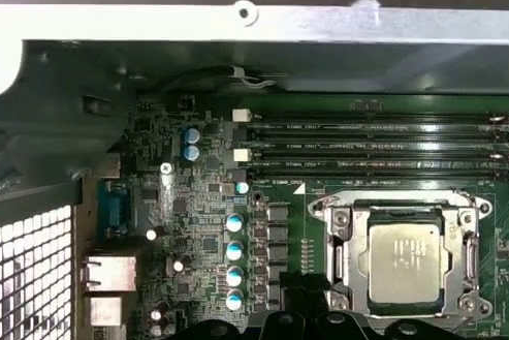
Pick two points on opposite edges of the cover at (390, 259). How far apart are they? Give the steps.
True size ≈ 8.3 cm
Edges: (326, 259), (478, 259)
Size in pixels = 478 − 326 = 152 px
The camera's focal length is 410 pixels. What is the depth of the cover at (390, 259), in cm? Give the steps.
Depth = focal length × true size / size in pixels = 410 × 8.3 / 152 = 22.4 cm
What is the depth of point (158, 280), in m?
0.221
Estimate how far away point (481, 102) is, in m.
0.226
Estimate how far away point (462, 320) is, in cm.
22.1
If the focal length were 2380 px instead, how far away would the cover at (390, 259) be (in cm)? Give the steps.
Depth = focal length × true size / size in pixels = 2380 × 8.3 / 152 = 130.0 cm
